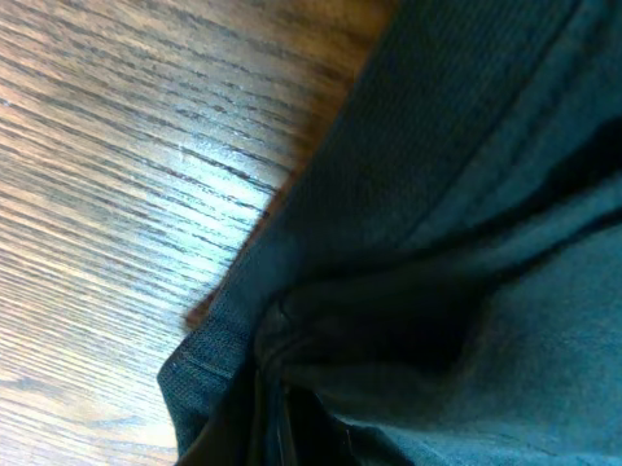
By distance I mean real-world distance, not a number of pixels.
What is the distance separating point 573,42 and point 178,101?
56 mm

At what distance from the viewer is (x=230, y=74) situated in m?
0.063

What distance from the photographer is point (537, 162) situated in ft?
0.215

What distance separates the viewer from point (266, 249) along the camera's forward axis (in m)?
0.082

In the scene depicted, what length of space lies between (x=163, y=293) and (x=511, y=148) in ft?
0.250

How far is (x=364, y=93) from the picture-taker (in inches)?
2.46

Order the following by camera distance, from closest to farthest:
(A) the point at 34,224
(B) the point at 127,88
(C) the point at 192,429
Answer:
(B) the point at 127,88 < (A) the point at 34,224 < (C) the point at 192,429

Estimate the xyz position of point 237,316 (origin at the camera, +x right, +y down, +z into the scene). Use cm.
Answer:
(-1.6, 1.8, 9.1)

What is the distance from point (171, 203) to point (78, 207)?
22mm

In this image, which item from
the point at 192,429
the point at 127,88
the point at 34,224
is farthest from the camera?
the point at 192,429

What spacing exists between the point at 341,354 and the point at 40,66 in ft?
0.261

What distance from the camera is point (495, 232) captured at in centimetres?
7.3

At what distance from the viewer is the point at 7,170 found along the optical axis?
79 millimetres

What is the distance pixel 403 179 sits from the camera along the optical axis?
2.73 inches

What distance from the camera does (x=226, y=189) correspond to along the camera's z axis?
0.076 metres

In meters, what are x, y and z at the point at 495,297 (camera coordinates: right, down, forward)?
(0.033, 0.012, 0.080)

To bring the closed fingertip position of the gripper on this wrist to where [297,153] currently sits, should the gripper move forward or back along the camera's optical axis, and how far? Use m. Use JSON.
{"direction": "back", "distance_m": 0.024}

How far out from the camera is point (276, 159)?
71 millimetres

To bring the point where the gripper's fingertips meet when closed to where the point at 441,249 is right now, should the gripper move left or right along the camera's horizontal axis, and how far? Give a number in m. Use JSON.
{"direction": "right", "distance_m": 0.032}

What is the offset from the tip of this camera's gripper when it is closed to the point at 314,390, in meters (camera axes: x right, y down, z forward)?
(0.010, 0.001, 0.000)

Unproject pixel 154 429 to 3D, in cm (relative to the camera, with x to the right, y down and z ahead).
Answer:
(-5.4, 6.8, 14.1)

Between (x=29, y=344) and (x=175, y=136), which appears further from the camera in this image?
(x=29, y=344)

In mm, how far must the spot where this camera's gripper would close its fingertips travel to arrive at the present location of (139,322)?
37

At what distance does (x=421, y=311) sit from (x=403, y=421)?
0.099 ft

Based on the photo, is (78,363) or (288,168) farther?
(78,363)

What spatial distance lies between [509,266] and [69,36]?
0.082m

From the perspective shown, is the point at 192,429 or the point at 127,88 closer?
the point at 127,88
